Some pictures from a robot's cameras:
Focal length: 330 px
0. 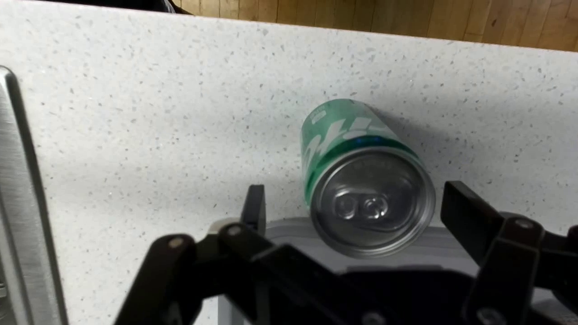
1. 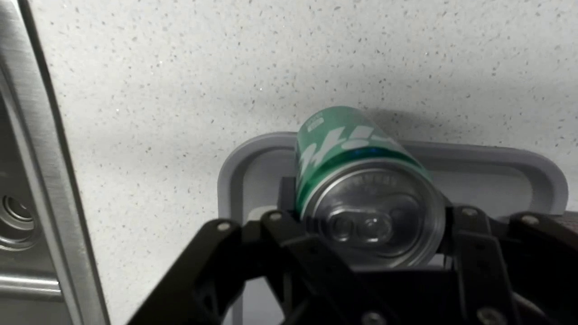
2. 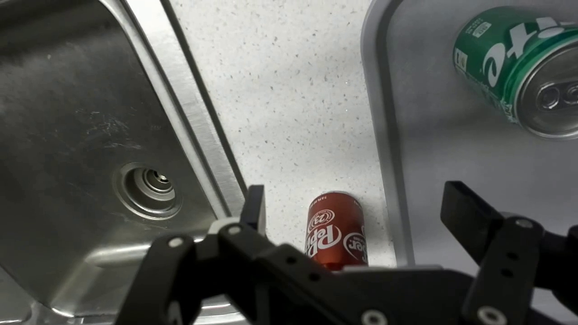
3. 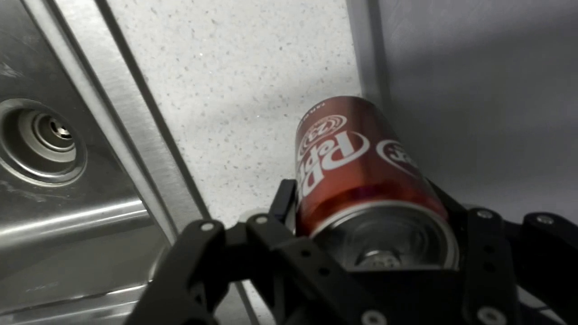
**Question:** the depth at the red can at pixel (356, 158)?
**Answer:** 0.136m.

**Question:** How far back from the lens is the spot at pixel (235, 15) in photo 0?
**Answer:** 0.987m.

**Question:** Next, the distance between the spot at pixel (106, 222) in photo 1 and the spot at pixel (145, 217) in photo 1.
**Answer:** 0.041m.

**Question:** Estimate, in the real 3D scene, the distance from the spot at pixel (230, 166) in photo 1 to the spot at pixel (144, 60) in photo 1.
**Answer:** 0.108m.

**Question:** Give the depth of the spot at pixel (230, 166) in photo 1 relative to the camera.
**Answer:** 0.280m.

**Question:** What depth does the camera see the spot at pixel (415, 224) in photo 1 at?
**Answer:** 0.130m.

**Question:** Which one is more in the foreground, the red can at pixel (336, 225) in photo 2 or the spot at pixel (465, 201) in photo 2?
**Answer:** The spot at pixel (465, 201) in photo 2.

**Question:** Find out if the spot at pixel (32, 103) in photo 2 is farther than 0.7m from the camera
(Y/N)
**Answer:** N.

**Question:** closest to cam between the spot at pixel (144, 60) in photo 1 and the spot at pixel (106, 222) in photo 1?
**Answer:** The spot at pixel (144, 60) in photo 1.

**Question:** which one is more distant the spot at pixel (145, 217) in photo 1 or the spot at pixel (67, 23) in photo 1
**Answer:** The spot at pixel (145, 217) in photo 1.

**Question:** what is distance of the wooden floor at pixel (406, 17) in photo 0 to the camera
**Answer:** 0.978m.

